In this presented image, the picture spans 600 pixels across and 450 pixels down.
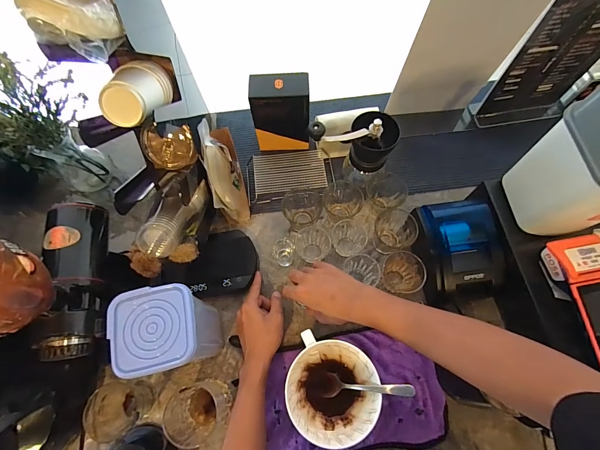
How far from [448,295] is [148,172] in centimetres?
60.7

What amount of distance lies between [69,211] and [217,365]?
35.0 cm

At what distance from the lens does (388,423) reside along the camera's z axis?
0.493m

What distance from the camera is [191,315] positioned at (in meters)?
0.396

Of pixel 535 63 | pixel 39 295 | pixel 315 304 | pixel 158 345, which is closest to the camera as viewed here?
pixel 39 295

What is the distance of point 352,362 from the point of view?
392mm

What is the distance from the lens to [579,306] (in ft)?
1.425

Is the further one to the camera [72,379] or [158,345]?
[72,379]

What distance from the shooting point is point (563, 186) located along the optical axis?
41.3 cm

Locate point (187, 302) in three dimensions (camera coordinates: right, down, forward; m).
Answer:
(-0.150, 0.103, 0.400)

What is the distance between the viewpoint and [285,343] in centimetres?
55.9

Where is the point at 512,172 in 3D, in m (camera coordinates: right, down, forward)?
(0.368, -0.091, 0.516)

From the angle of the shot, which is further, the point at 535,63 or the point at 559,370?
the point at 535,63

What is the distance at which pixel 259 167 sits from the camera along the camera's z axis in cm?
64.6

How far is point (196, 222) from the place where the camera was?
0.537 metres

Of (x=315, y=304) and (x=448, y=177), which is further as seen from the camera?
(x=448, y=177)

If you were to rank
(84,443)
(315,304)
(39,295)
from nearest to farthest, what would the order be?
1. (39,295)
2. (315,304)
3. (84,443)

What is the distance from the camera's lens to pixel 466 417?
19.60 inches

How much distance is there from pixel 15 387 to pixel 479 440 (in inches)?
28.00

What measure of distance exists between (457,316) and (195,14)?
96.4cm

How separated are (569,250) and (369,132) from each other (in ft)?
1.170

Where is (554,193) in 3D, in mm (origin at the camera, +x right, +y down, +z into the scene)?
(367, -46, 430)

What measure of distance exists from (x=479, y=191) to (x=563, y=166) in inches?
6.20
